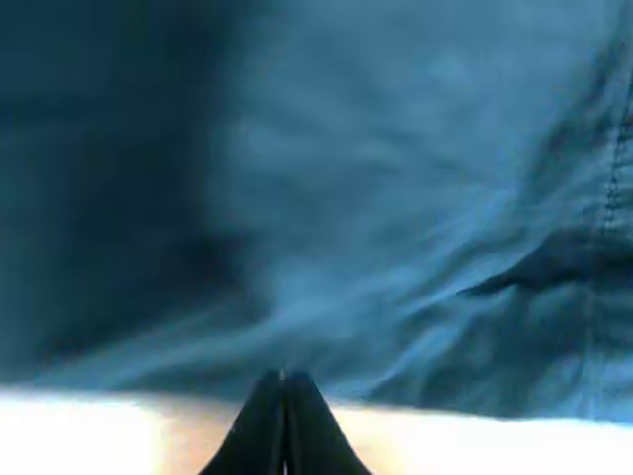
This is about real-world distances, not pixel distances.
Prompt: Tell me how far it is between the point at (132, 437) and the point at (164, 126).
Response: 5 inches

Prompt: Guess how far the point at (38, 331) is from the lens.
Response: 5 inches

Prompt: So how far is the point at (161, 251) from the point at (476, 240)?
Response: 4 inches

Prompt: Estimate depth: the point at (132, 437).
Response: 6 inches

